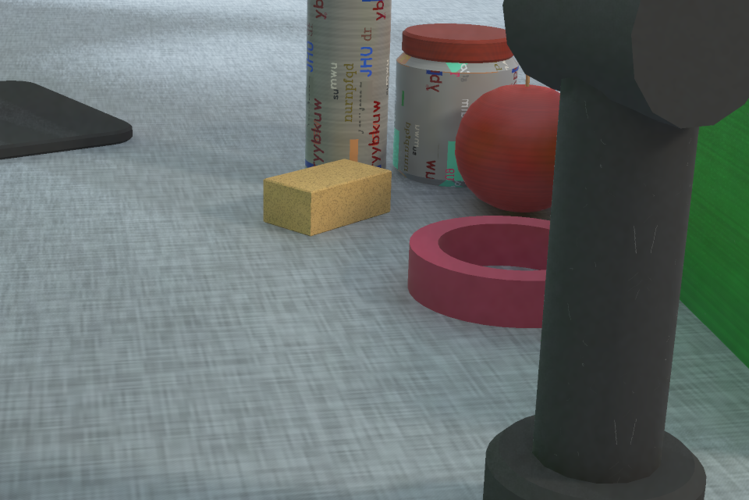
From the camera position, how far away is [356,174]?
75.4 centimetres

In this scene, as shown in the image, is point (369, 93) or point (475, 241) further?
point (369, 93)

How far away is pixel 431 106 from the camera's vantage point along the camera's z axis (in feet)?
2.677

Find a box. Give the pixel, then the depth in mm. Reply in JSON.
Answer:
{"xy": [326, 196], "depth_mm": 726}

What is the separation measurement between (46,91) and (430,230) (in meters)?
0.498

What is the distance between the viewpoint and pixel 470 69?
807mm

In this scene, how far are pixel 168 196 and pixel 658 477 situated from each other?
1.540 ft

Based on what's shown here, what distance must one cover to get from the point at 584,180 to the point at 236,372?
0.749 feet

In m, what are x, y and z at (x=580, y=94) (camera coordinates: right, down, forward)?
(0.058, -0.044, 0.357)

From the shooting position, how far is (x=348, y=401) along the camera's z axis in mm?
517

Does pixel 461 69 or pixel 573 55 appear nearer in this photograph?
pixel 573 55

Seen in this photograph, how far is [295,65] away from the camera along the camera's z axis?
124.4 centimetres

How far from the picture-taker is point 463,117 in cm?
77.4

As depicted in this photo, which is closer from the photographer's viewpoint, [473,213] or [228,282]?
[228,282]

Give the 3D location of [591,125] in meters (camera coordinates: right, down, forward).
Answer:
(0.062, -0.035, 0.356)

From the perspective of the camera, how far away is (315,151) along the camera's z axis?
80.2 centimetres

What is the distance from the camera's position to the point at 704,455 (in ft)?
1.582

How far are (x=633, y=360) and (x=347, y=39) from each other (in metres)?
0.439
